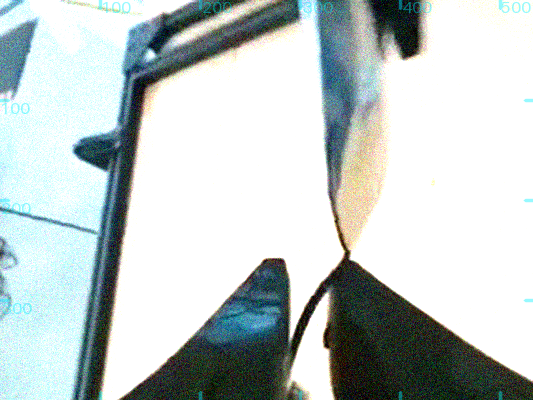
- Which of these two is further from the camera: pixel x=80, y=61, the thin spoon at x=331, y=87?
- The more distant is pixel x=80, y=61.
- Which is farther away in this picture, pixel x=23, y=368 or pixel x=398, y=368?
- It would be pixel x=23, y=368.
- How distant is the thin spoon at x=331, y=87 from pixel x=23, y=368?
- Best guess: 233.5 cm.
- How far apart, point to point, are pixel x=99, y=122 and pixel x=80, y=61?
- About 42.7 cm apart.
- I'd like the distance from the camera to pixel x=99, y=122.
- Looks like 235.3 cm.
